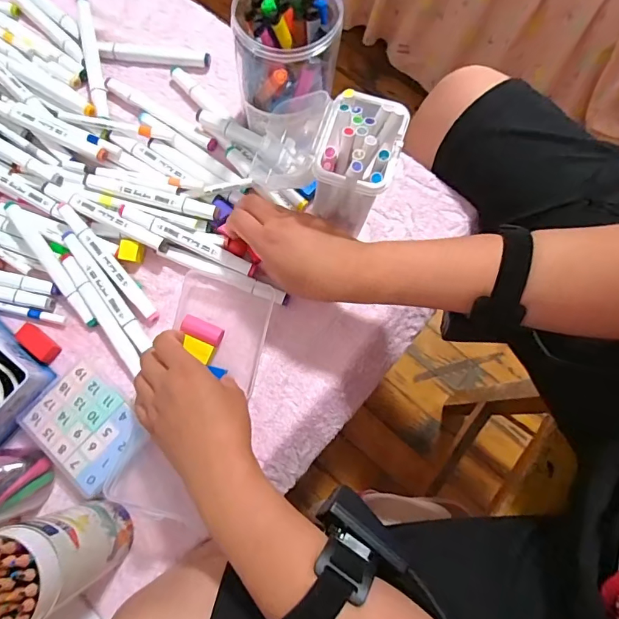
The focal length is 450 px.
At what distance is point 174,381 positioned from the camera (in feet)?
1.154

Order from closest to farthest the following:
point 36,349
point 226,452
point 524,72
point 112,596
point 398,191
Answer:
1. point 226,452
2. point 112,596
3. point 36,349
4. point 398,191
5. point 524,72

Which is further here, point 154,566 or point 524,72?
point 524,72

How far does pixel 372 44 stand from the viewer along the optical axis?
3.445ft

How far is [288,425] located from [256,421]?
3.2 cm

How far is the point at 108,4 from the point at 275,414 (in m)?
0.547

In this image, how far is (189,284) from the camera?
46.2 centimetres

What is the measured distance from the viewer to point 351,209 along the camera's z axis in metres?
0.444

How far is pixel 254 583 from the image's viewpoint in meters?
0.278

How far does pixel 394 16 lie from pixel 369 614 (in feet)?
3.503

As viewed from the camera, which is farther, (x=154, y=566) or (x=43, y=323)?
(x=43, y=323)

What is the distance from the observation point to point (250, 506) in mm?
294

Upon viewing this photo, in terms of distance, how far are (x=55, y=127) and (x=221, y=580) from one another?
1.584 feet

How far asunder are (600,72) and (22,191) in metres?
0.908

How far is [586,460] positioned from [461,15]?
32.61 inches

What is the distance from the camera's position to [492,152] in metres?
0.465

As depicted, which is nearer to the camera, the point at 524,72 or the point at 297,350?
the point at 297,350

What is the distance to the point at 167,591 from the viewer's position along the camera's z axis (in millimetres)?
326

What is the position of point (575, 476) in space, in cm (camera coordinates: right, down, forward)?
(23.1, 14.7, 41.4)

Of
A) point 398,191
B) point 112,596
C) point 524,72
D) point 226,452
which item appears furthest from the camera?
point 524,72

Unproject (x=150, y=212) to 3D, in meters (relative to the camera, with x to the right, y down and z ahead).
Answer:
(-0.169, -0.102, 0.459)

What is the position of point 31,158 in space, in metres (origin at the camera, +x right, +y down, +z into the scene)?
(-0.304, -0.165, 0.463)

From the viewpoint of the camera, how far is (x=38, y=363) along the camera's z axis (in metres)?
0.421
